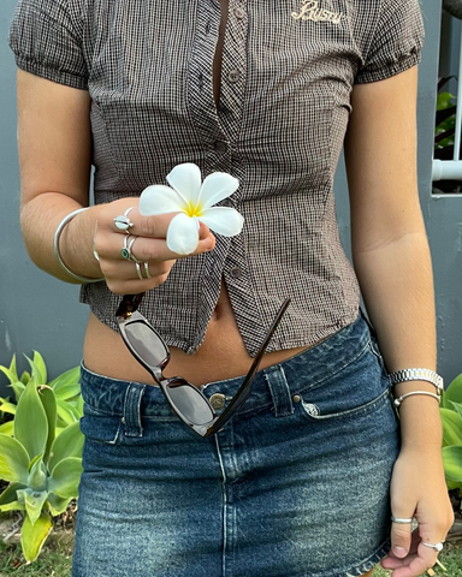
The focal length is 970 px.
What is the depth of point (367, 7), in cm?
101.6
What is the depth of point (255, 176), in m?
0.979
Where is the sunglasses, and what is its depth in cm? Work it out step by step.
Position in the image: (178, 385)
Endpoints: (116, 315), (237, 410)
Size in pixels = sqrt((237 - 116)^2 + (410 - 315)^2) = 154 px
Actual size ≈ 14.4 cm
Depth = focal length * actual size / size in pixels = 970 * 14.4 / 154 = 90.7 cm
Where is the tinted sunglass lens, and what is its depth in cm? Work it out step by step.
Position in the image: (189, 403)
Endpoints: (170, 382), (208, 422)
Size in pixels = sqrt((208 - 170)^2 + (422 - 382)^2) = 55 px
Actual size ≈ 5.3 cm
Depth = focal length * actual size / size in pixels = 970 * 5.3 / 55 = 93.5 cm
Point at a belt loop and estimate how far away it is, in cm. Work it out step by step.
Position in the image: (132, 409)
Endpoints: (131, 435), (135, 382)
Size in pixels = sqrt((135 - 131)^2 + (435 - 382)^2) = 53 px
Actual size ≈ 5.3 cm
Depth = focal length * actual size / size in pixels = 970 * 5.3 / 53 = 97.0 cm
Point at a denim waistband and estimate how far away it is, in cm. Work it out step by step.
Position in the image: (261, 388)
Endpoints: (90, 405), (367, 345)
Size in pixels = sqrt((367 - 90)^2 + (405 - 345)^2) = 283 px
Actual size ≈ 28.9 cm
Depth = focal length * actual size / size in pixels = 970 * 28.9 / 283 = 99.1 cm
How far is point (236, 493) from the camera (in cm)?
98.5
